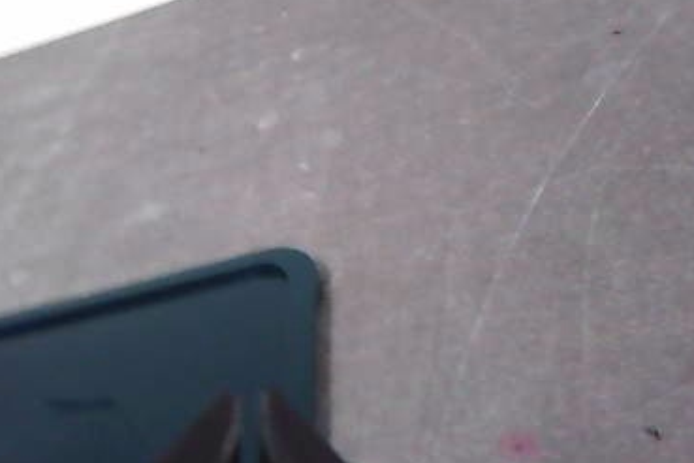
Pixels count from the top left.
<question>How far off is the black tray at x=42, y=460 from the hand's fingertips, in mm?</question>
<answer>Something like 213 millimetres.</answer>
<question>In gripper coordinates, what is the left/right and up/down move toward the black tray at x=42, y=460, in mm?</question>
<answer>Move 75 millimetres left and 126 millimetres down.</answer>
